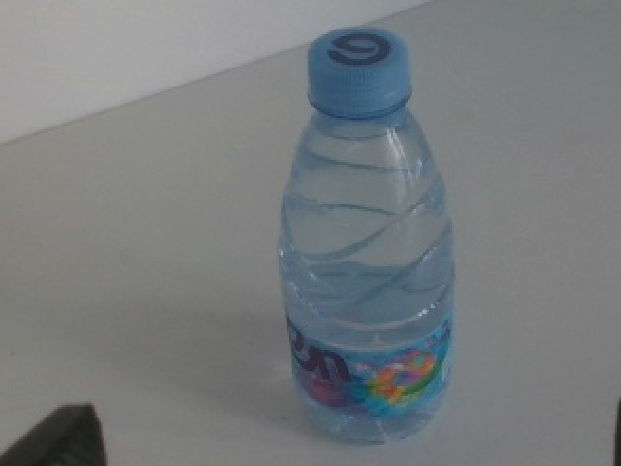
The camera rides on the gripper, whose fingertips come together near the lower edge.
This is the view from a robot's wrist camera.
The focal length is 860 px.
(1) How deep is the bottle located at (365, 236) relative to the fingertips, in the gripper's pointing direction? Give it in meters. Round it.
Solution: The bottle located at (365, 236) is 0.17 meters ahead.
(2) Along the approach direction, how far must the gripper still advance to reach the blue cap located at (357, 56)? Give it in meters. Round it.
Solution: Estimated 0.16 meters.
